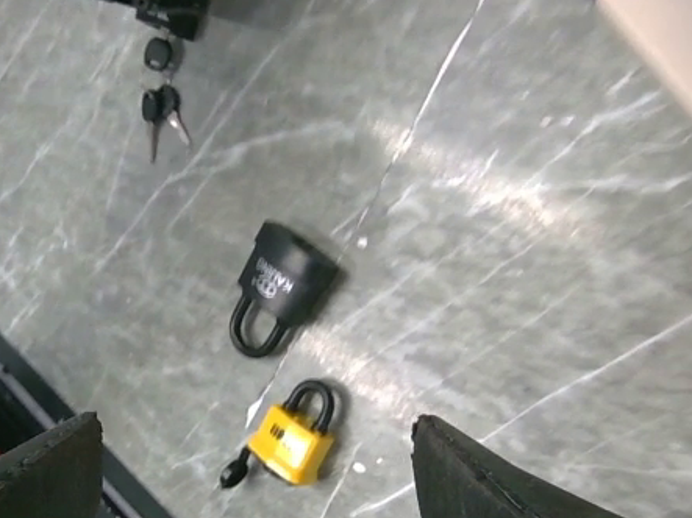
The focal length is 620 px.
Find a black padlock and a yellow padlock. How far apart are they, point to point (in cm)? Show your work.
Black padlock: at (286, 276), depth ≈ 38.6 cm
Yellow padlock: at (292, 440), depth ≈ 38.6 cm
Offset in the image plane ≈ 10.3 cm
Depth offset = 38.6 − 38.6 = 0.0 cm
Total distance = √(offset in the image plane² + depth offset²) = √(10.3² + 0.0²) = 10.3 cm
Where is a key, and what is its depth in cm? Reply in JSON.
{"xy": [171, 97], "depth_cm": 46.9}
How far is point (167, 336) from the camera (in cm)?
47.7
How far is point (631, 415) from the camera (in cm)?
30.8
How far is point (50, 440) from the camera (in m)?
0.121
